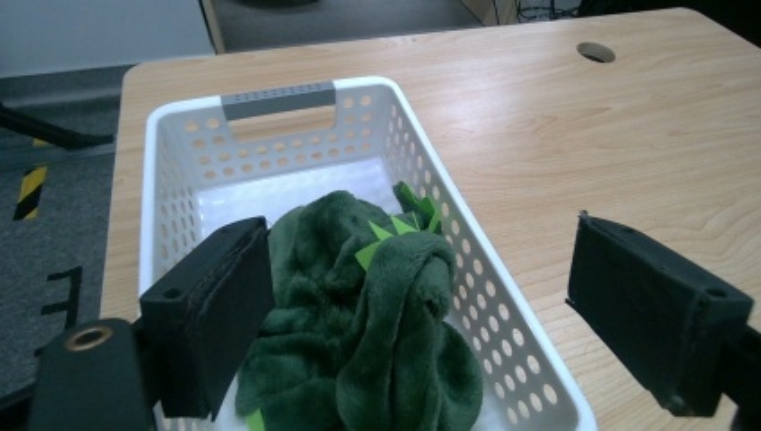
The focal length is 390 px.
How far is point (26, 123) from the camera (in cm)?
102.6
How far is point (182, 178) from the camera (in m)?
0.28
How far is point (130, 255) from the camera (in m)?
0.27
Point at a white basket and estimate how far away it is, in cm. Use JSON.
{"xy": [219, 180], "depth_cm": 30.8}
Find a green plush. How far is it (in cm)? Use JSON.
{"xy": [359, 363], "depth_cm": 16.2}
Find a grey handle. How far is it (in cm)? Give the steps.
Position in the image: (264, 103)
Endpoints: (223, 108), (335, 93)
Size in pixels = sqrt((335 - 223)^2 + (108 - 93)^2) = 113 px
True size ≈ 7.9 cm
Distance from the camera = focal length * true size / size in pixels = 390 * 7.9 / 113 = 27.3 cm
